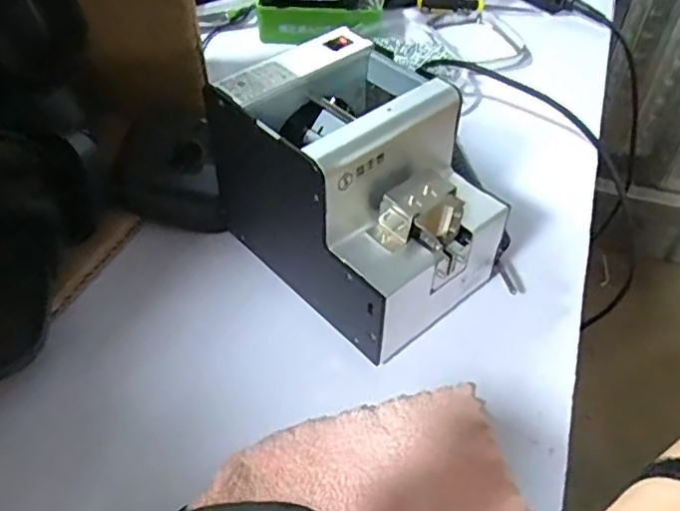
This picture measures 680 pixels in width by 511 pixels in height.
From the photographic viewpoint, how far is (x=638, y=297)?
4.074ft

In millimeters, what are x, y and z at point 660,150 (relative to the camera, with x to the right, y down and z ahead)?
(621, -204, 1200)

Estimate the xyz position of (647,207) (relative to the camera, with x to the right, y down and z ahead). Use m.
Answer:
(0.620, -0.097, 1.249)

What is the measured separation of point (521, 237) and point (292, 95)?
214 millimetres

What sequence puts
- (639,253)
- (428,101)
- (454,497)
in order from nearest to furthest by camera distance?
1. (454,497)
2. (428,101)
3. (639,253)

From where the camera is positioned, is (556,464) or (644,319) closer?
(556,464)

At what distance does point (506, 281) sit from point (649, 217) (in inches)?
37.95

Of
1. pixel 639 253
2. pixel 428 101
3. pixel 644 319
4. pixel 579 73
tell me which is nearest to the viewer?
pixel 428 101

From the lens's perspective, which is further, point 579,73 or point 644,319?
point 644,319

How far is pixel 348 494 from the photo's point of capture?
14.42 inches

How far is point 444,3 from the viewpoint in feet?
2.433

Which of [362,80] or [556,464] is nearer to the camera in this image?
[556,464]

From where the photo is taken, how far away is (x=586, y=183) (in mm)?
560

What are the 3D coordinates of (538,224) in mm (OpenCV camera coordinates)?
(165, -26, 513)

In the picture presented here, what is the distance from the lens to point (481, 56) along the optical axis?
2.305 ft

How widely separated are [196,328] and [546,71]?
64.2 cm

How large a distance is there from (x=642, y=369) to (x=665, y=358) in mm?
56

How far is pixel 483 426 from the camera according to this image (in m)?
0.391

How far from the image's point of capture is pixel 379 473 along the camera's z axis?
374 millimetres

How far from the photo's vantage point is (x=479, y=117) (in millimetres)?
647

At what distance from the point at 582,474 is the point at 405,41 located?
29.32 inches

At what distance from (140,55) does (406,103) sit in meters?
0.239

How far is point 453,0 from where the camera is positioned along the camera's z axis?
73.8cm
